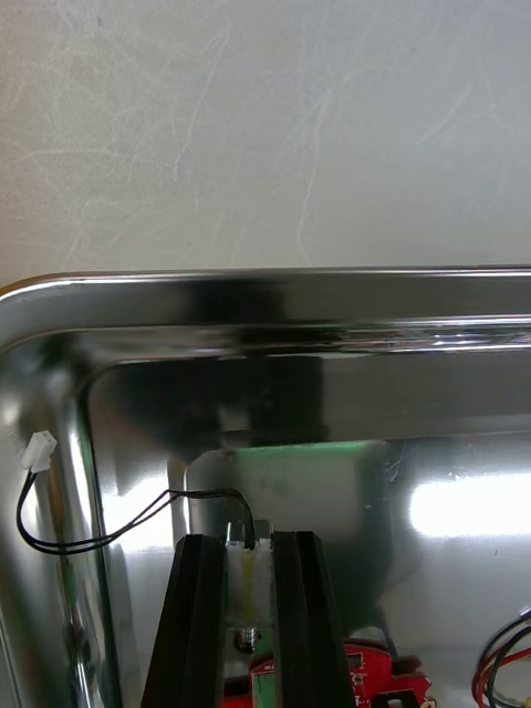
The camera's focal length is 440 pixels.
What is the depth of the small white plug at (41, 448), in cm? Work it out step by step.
Actual size ≈ 1.1 cm
Edge pixels: (32, 471), (49, 431)
Size in pixels = √((49 − 32)² + (471 − 431)²) = 43 px
Depth = focal length × actual size / size in pixels = 440 × 1.1 / 43 = 11.3 cm
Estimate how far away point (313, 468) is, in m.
0.142
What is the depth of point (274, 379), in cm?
13.2
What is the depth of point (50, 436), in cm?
12.1
